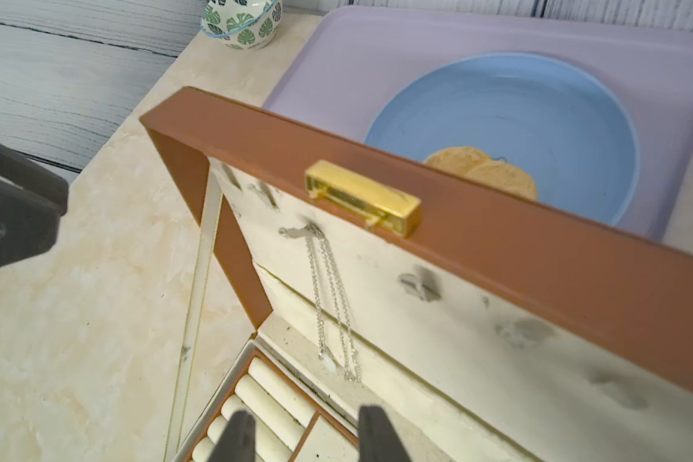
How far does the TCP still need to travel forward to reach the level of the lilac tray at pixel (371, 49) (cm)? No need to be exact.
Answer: 41 cm
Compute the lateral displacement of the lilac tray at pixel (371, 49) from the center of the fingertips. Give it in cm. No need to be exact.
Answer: 7 cm to the right
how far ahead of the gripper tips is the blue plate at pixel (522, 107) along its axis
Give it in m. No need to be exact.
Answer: 0.27 m
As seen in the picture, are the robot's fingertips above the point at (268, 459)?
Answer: Yes
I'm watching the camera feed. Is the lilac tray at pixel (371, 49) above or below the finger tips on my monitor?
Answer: Above
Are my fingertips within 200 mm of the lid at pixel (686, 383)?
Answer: Yes
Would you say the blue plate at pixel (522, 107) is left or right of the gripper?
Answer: Right
